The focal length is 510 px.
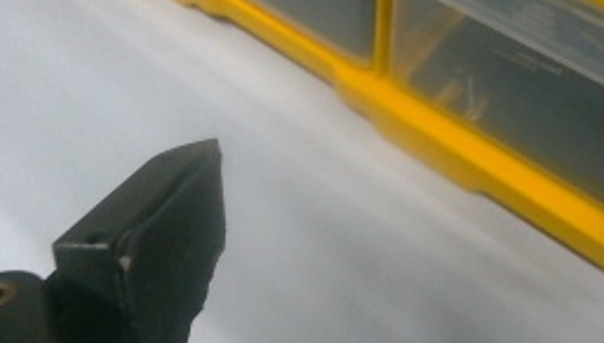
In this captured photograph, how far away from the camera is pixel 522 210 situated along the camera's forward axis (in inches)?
7.81

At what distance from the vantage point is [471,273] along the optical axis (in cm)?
20.1

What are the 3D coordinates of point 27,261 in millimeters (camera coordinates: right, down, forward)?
(-110, 36, 224)

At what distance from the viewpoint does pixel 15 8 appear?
12.17 inches

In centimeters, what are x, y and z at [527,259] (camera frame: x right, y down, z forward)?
(9.3, 3.6, 20.2)

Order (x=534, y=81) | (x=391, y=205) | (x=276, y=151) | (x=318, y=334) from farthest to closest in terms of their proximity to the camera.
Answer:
1. (x=276, y=151)
2. (x=391, y=205)
3. (x=318, y=334)
4. (x=534, y=81)

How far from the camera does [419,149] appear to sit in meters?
0.22

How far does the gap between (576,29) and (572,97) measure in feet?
0.11

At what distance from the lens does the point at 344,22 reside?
21.2 centimetres

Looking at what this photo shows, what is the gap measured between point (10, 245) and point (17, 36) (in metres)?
0.13

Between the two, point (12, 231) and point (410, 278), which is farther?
point (12, 231)

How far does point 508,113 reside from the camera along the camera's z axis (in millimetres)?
183

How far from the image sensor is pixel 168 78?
0.27 metres

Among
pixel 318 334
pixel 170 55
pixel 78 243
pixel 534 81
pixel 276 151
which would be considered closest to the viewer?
pixel 78 243

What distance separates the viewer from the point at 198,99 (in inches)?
10.30

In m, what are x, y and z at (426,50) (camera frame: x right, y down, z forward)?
(0.048, -0.047, 0.191)

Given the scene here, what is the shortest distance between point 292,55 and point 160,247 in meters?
0.20

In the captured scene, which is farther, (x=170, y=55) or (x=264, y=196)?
(x=170, y=55)

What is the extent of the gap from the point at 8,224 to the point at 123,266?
195mm

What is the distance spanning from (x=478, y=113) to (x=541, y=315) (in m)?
0.08

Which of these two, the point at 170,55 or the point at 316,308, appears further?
the point at 170,55

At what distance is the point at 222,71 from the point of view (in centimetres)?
27.1

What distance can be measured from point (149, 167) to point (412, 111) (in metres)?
0.15
